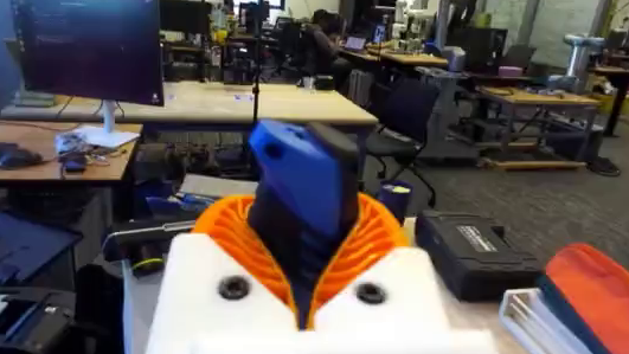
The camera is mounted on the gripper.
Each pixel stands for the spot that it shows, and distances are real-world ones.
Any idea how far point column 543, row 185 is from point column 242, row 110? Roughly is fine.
303 centimeters
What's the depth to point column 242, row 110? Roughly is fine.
216 centimeters
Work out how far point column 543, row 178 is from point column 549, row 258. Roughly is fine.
162 centimeters
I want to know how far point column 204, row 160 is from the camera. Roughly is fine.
302 centimeters
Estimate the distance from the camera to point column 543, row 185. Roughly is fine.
396 centimeters
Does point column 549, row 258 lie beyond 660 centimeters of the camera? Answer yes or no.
no
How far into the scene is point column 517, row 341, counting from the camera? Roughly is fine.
67 centimeters
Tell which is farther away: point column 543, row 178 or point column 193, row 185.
point column 543, row 178
